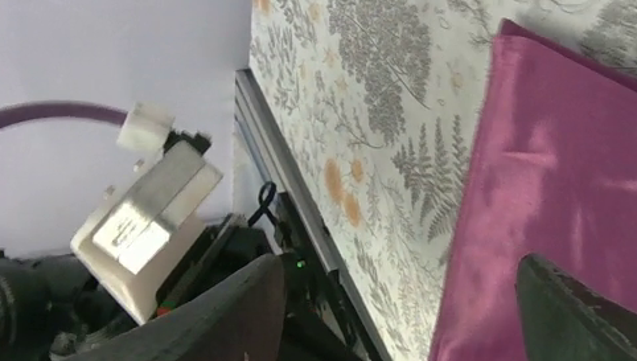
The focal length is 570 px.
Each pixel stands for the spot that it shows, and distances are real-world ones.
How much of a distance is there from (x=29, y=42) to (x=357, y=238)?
1.413 ft

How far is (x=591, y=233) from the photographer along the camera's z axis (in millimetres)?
220

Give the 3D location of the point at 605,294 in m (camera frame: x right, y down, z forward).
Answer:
(0.117, 0.046, 0.217)

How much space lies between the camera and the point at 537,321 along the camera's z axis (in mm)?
119

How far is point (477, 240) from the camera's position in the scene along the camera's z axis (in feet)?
0.93

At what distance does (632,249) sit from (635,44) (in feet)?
0.25

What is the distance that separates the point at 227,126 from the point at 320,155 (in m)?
0.33

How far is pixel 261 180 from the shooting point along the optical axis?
728 millimetres

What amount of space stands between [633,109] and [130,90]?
653 millimetres

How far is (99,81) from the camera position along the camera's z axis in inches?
28.27

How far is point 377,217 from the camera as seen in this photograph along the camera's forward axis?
1.402ft

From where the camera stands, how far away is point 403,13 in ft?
1.12

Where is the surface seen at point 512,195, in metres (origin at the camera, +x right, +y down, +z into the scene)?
(0.090, 0.007, 0.257)

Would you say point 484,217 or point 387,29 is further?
point 387,29

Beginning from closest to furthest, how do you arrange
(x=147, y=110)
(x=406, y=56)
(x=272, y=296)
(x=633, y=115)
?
(x=272, y=296) < (x=633, y=115) < (x=147, y=110) < (x=406, y=56)

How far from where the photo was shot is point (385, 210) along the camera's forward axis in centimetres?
41.2

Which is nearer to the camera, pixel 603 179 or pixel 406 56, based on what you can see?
pixel 603 179

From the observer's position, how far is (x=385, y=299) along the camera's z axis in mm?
438

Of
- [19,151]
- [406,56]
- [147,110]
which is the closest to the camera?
[147,110]

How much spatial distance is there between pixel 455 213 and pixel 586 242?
0.10 m

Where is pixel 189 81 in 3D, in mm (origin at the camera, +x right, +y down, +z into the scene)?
(-159, -125, 756)

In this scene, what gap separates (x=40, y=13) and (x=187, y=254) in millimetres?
480

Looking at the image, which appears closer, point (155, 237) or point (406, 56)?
point (155, 237)
